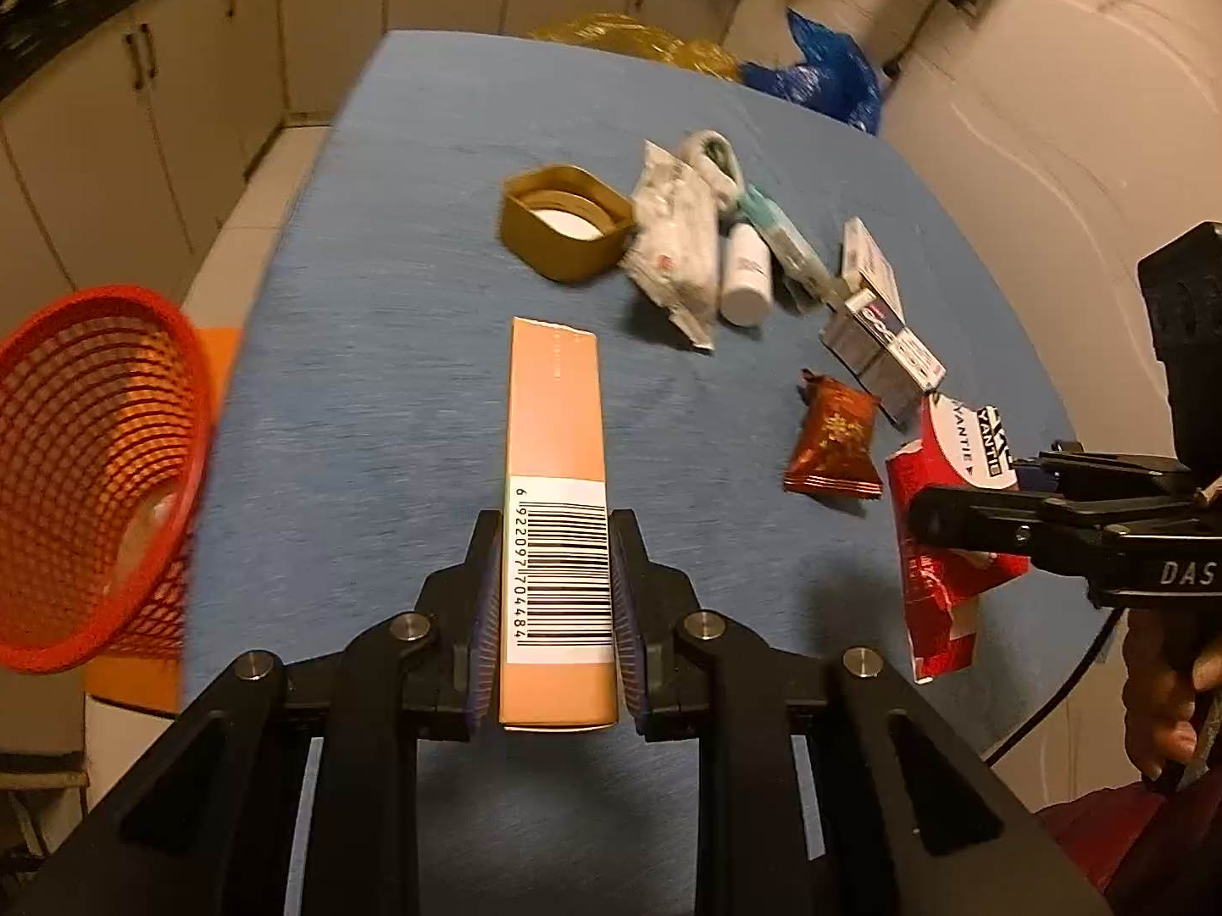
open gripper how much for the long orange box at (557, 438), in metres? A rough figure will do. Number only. 0.02
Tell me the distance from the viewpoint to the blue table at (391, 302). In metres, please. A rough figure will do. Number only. 0.25
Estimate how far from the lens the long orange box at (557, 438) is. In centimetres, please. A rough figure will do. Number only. 12
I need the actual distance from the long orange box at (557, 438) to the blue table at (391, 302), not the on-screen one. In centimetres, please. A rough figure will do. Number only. 16
